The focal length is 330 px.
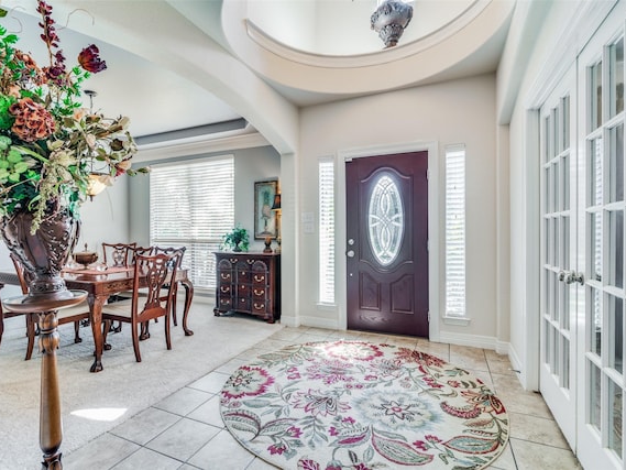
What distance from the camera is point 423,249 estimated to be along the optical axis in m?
3.76

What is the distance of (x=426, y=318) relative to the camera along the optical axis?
12.4 feet

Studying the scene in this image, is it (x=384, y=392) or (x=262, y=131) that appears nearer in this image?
(x=384, y=392)

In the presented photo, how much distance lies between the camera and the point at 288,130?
4124 mm

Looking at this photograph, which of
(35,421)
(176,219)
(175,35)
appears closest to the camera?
(35,421)

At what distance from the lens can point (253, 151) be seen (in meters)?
5.24

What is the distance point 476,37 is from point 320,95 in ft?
5.38

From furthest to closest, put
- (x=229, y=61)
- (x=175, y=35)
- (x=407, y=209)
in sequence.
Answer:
(x=407, y=209) → (x=229, y=61) → (x=175, y=35)

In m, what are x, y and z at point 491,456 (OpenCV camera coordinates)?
(0.97, 1.20, 1.86)

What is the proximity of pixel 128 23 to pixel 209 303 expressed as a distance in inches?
168

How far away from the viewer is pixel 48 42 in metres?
1.01

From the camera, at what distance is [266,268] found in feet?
14.7

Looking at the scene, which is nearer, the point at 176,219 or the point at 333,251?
the point at 333,251

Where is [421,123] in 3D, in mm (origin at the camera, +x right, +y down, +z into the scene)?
(1206, -1234, 3757)

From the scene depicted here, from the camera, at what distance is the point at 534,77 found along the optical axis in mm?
2347

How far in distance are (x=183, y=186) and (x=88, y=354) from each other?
11.1 feet

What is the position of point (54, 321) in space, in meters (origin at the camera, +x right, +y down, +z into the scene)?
(-0.87, 0.29, 1.08)

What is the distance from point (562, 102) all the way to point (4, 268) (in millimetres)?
6378

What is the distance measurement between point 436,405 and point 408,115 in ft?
9.64

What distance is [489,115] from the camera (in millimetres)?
3501

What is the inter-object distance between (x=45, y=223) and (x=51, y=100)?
0.38 m

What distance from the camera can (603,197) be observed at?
5.13 feet

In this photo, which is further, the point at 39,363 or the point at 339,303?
the point at 339,303
